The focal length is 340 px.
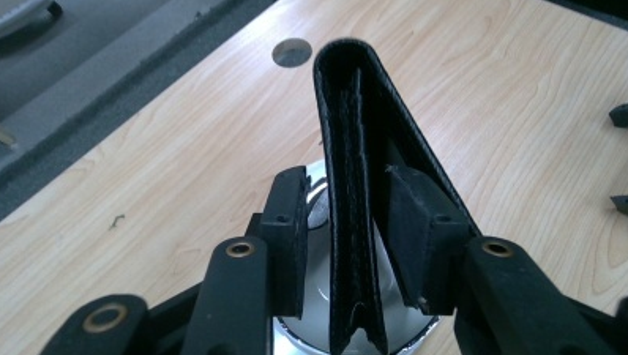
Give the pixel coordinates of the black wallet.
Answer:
[358,182]

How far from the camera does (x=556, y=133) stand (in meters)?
0.333

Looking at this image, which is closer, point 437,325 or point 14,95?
point 437,325

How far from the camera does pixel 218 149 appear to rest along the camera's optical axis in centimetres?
36.4

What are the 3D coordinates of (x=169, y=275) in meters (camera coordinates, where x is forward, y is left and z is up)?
(0.310, 0.131, -0.089)

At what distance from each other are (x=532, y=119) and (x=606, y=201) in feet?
0.322

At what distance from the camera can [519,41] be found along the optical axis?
38.8cm

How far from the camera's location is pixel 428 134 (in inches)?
13.62

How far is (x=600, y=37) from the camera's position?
379 mm

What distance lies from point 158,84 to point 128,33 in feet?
1.037

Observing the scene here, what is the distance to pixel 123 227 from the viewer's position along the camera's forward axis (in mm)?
335

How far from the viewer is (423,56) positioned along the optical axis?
392mm

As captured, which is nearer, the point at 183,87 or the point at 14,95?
the point at 183,87

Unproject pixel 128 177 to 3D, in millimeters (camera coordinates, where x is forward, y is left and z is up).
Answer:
(361, 196, 0)

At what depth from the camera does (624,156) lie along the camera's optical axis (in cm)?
31.6

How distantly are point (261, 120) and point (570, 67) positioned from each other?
1.115ft

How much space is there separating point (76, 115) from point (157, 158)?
1064mm
